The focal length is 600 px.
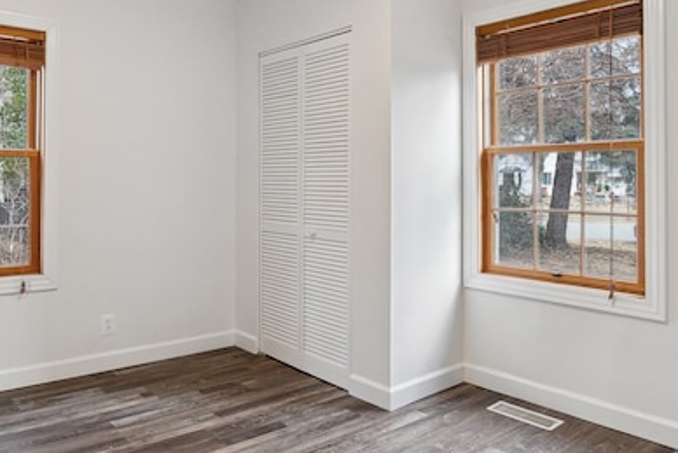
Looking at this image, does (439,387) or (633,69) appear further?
(439,387)

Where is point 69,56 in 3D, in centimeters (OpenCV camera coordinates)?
(-171, -107, 357)

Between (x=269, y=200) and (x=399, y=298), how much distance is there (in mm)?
1268

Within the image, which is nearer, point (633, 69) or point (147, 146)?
point (633, 69)

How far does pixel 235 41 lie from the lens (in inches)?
174

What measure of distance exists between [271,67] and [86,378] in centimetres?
240

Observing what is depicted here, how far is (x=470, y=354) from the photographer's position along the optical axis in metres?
3.85

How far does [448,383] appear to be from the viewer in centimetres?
377

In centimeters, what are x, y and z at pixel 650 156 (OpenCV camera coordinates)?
(148, -34, 300)

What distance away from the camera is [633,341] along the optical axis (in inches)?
124

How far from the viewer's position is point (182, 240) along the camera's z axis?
4232 mm

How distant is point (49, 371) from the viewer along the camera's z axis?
3618mm

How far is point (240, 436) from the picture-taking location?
3.01 metres

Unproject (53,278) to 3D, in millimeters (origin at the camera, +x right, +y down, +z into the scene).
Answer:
(-1781, 327, 3592)

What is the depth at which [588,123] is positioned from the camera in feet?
10.8

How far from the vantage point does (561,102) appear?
340cm

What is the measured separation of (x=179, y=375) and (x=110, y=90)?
6.29ft

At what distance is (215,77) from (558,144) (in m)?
2.41

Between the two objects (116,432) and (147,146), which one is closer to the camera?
(116,432)

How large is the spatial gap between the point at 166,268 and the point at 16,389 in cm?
119

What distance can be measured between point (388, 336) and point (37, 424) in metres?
1.92
